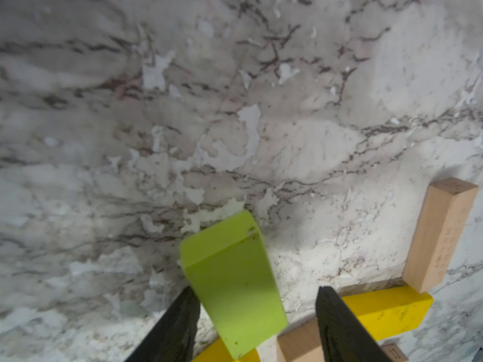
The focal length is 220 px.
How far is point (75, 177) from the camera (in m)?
0.067
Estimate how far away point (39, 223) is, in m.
0.069
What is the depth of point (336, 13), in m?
0.077
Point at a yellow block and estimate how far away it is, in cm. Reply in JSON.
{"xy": [389, 311], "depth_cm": 14.4}
